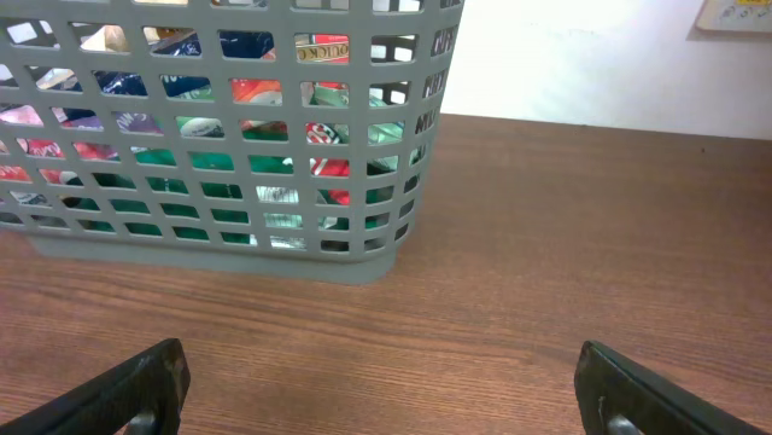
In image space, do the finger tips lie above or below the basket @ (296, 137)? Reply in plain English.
The finger tips appear below the basket @ (296, 137) in the frame.
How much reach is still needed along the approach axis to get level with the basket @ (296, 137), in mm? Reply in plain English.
The approach depth from the fingertips to the basket @ (296, 137) is about 141 millimeters.
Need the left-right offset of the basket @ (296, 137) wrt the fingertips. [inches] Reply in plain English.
The left/right gap between the gripper fingers and the basket @ (296, 137) measures 1.9 inches left.
